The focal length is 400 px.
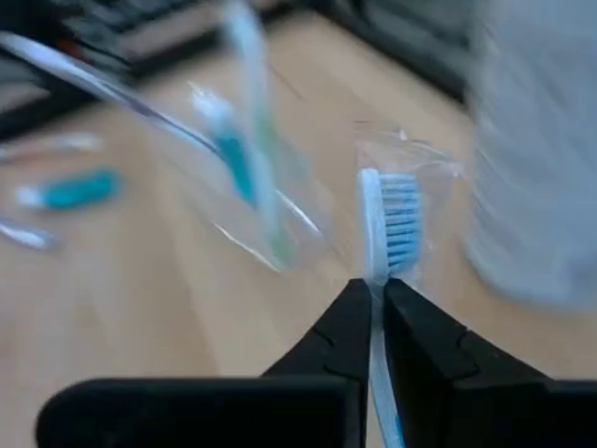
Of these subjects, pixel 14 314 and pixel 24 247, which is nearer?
pixel 14 314

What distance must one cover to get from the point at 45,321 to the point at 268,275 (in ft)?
0.627

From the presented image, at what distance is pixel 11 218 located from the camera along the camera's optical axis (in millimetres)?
458

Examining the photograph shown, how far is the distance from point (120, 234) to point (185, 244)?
77 mm

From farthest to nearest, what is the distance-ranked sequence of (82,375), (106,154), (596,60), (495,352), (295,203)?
1. (106,154)
2. (295,203)
3. (82,375)
4. (596,60)
5. (495,352)

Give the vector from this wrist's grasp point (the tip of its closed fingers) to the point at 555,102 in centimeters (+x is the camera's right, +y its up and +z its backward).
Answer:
(7.8, 6.6, -3.7)

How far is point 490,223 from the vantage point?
223 millimetres

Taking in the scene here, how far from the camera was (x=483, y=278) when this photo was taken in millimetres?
266

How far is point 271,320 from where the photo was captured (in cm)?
29.2

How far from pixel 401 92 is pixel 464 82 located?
6.9 cm

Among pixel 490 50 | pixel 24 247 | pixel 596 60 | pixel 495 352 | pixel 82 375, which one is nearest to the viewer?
pixel 495 352

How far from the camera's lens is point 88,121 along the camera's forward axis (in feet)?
1.855

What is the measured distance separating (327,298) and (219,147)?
0.489 ft

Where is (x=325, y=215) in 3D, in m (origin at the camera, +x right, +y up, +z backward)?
(0.024, 0.007, -0.343)

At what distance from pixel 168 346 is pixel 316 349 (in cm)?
26.3

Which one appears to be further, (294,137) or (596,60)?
(294,137)

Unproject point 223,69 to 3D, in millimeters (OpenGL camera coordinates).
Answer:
(-103, 216, -571)

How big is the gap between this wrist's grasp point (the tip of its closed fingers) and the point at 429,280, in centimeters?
18.5

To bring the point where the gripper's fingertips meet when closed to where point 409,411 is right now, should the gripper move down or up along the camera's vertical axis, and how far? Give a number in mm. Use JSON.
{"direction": "down", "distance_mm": 18}

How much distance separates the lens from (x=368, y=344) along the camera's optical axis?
0.229ft

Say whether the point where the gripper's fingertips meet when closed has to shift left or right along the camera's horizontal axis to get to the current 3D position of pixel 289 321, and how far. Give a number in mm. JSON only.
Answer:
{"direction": "left", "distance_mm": 27}

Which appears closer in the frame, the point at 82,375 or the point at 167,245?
the point at 82,375

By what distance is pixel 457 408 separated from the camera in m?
0.054

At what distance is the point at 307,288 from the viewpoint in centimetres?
30.1

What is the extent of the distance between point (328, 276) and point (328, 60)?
13.05 inches

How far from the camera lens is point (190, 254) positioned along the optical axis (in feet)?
1.165

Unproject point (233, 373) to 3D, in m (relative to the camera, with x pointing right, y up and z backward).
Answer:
(-0.043, -0.100, -0.273)
